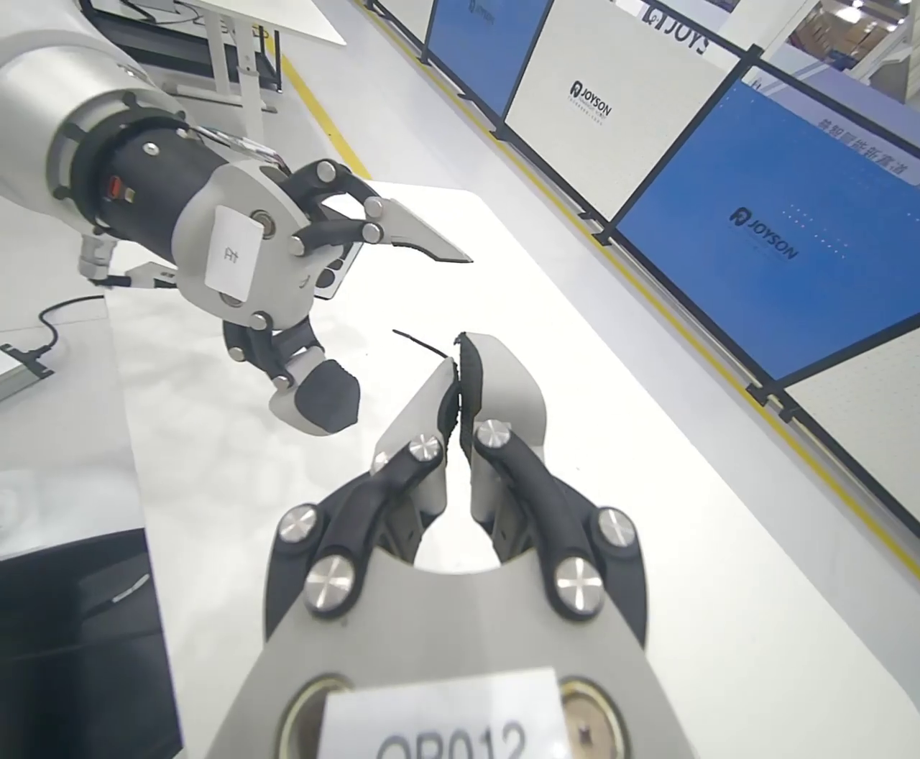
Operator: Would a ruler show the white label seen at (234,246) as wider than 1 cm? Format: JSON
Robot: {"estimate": true}
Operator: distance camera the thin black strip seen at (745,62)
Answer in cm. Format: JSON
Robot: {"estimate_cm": 155.8}
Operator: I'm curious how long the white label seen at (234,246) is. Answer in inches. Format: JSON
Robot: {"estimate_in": 1.5}
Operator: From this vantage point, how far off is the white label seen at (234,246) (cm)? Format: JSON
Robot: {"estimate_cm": 14.4}
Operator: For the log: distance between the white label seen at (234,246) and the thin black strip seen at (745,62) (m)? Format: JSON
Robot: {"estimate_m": 2.468}
